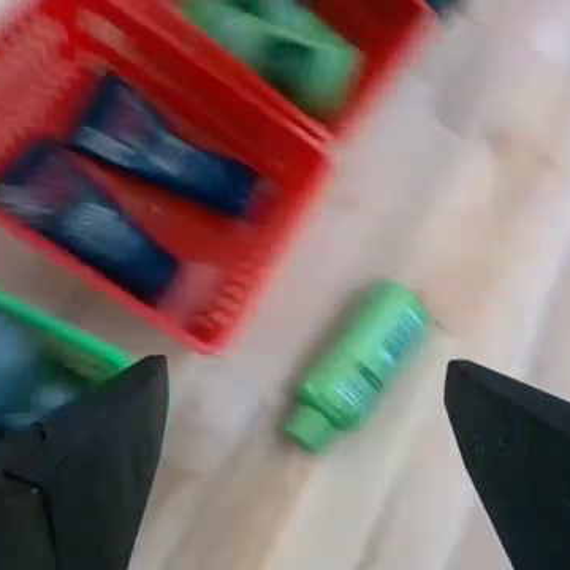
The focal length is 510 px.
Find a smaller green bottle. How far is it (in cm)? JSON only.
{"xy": [358, 369], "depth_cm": 25.5}
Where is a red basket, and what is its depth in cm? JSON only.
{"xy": [16, 94], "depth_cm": 23.1}
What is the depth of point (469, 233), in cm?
32.4
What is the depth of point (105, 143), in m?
0.26
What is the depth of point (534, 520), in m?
0.08
